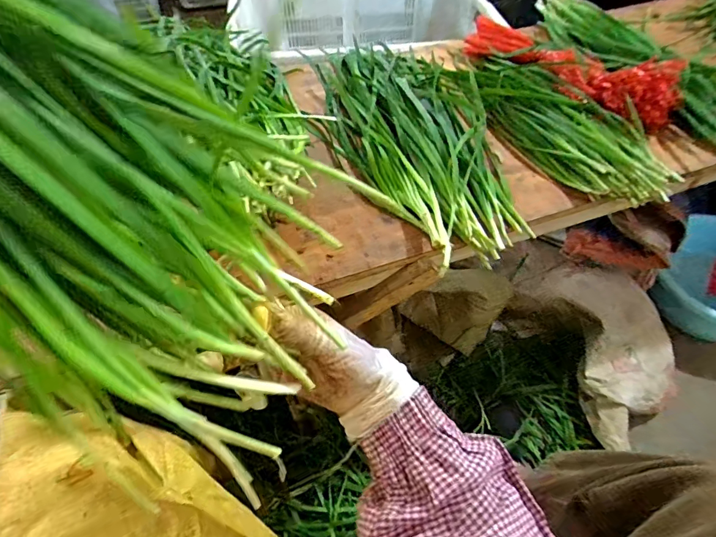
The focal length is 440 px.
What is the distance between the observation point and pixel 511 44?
67.9cm

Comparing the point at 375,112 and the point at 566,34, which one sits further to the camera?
the point at 566,34

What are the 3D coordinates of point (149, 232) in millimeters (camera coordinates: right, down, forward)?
(-98, -17, 206)

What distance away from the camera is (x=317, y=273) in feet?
1.545

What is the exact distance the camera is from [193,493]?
47.0 cm

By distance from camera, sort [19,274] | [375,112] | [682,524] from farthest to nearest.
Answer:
[375,112] → [682,524] → [19,274]

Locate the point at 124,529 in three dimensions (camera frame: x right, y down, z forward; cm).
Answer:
(-18.9, 21.1, 35.6)

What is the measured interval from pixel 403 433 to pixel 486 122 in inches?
18.49

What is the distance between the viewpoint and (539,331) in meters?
0.837

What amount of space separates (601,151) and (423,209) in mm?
228

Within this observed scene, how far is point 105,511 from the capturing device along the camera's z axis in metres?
0.362

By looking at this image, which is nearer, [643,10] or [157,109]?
[157,109]

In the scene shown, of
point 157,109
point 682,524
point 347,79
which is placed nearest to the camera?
point 157,109

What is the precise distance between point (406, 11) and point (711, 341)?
3.643 feet

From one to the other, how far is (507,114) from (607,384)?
1.598 feet

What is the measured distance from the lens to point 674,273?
31.33 inches

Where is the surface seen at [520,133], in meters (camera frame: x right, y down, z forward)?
(0.220, -0.183, 0.597)

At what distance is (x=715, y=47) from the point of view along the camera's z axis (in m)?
0.696

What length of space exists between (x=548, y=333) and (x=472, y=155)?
434 millimetres

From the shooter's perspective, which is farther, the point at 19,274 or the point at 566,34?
the point at 566,34

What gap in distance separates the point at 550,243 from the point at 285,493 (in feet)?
2.188

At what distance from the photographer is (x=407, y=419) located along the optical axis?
11.84 inches

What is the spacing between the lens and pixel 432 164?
535 millimetres
